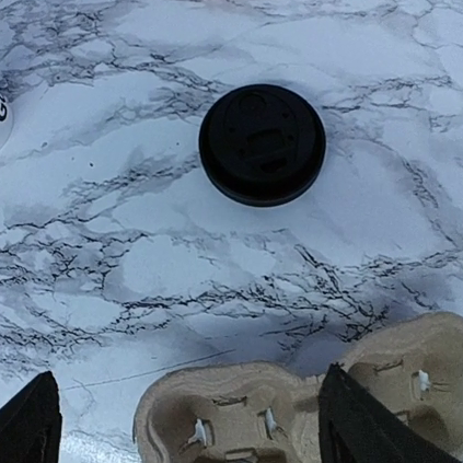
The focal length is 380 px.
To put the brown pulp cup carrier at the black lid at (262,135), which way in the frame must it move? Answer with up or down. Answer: up
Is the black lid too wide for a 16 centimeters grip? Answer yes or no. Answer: no
